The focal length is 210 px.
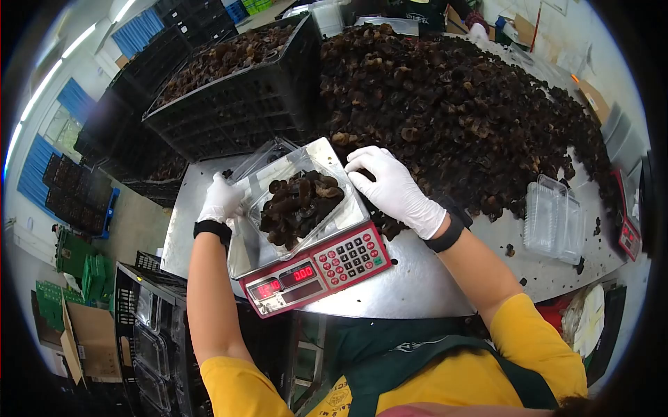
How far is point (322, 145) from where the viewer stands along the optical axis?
45.4 cm

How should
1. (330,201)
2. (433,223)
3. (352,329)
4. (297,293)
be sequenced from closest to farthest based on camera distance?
(433,223) < (330,201) < (297,293) < (352,329)

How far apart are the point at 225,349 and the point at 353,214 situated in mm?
300

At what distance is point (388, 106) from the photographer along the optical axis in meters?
0.479

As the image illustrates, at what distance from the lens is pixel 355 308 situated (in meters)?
0.409

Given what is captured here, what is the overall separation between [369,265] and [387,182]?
0.183 metres

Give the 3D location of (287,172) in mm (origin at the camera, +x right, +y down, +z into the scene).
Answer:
(-91, -67, 439)

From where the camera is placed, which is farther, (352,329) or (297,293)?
(352,329)

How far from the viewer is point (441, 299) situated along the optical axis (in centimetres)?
36.7

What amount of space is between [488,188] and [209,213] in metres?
0.577

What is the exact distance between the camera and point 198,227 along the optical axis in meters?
0.286

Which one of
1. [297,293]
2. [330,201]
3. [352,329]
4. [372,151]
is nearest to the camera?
[372,151]

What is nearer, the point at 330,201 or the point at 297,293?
the point at 330,201

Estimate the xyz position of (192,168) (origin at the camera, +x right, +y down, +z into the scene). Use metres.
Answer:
(-0.546, -0.142, 0.714)

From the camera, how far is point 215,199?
1.066ft

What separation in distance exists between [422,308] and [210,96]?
68.7cm

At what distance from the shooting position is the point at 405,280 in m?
0.405

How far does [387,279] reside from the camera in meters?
0.417

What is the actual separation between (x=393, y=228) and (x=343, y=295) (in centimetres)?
18.0

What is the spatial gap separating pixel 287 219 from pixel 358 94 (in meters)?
0.359

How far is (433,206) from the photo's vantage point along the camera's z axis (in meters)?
0.268

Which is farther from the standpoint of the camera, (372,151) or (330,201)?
(330,201)

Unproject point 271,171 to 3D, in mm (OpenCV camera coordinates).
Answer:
(-129, -71, 454)
